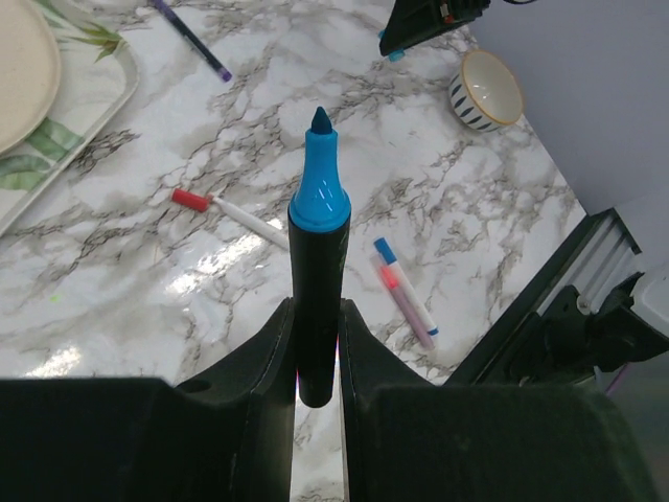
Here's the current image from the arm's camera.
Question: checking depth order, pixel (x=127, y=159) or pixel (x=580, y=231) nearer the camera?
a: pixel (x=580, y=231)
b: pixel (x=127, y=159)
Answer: b

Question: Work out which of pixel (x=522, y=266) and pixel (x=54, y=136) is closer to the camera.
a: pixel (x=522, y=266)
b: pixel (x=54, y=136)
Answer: b

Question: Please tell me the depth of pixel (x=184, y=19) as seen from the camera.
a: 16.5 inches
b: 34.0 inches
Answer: a

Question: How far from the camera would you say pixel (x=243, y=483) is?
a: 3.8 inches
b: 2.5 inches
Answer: b

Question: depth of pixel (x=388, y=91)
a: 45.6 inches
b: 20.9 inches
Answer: b

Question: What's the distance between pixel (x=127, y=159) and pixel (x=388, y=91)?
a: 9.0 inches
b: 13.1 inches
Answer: b

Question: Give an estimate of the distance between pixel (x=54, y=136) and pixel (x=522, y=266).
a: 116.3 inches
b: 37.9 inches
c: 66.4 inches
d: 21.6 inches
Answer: d

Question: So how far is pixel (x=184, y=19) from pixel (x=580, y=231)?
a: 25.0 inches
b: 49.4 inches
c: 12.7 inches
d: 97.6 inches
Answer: a

